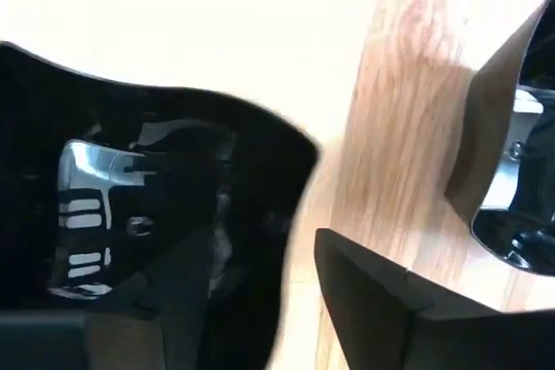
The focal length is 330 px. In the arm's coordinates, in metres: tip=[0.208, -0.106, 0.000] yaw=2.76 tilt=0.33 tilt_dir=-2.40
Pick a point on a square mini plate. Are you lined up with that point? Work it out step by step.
Square mini plate: at (118, 195)
Where the gripper would land: (256, 238)
Gap right in the image ≈ -0.049 m
Gap up in the image ≈ 0.017 m
Image right, in the arm's axes = (cos(yaw), sin(yaw)) = (cos(2.76), sin(2.76)) = (-0.928, 0.372)
Image up, in the arm's axes = (-sin(yaw), cos(yaw)) = (-0.372, -0.928)
Move = gap right × image right + gap up × image up = -0.049 × (-0.928, 0.372) + 0.017 × (-0.372, -0.928) = (0.039, -0.034) m
New position = tip + move = (0.208, -0.106) + (0.039, -0.034) = (0.247, -0.140) m
Distance to move = √(0.039² + (-0.034)²) = 0.052 m
Lined up (within 0.02 m)? 0.052 ≥ 0.02, so no
